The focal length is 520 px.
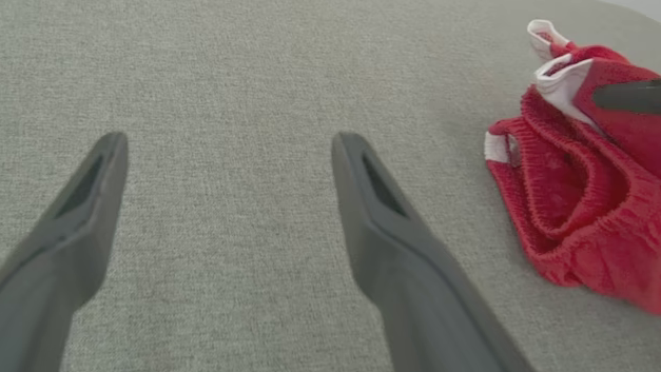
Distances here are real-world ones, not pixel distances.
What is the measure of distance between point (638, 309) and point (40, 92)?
31.5 centimetres

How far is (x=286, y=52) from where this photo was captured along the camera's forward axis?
0.31m

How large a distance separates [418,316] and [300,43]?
27.4cm

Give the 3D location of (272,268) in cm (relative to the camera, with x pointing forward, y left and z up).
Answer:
(22.3, 2.5, -3.4)

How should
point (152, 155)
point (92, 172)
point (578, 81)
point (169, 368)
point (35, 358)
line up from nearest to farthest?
point (35, 358), point (92, 172), point (169, 368), point (152, 155), point (578, 81)

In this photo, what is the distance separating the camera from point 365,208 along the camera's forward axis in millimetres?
86

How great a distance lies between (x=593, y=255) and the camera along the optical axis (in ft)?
0.88

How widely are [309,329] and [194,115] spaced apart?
0.11 metres

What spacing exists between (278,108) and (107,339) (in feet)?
0.48

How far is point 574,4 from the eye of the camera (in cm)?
60.7

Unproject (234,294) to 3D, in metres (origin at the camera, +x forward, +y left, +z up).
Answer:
(0.210, 0.038, -0.043)

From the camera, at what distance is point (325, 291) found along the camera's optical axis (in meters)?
0.23

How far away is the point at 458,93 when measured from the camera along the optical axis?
35.1 cm

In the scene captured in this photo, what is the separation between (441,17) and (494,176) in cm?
18.0

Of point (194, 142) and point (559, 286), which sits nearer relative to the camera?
point (194, 142)

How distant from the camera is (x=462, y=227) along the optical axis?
280 millimetres

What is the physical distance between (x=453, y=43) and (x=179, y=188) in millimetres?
260

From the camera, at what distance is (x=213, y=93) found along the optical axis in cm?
26.5

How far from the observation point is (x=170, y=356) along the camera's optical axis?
18.9cm

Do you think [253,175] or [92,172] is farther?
[253,175]

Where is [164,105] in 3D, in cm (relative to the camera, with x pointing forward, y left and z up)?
(24.7, 8.2, 3.9)

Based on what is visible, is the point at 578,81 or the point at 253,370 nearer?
the point at 253,370

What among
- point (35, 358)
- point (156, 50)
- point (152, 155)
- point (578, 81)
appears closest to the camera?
point (35, 358)
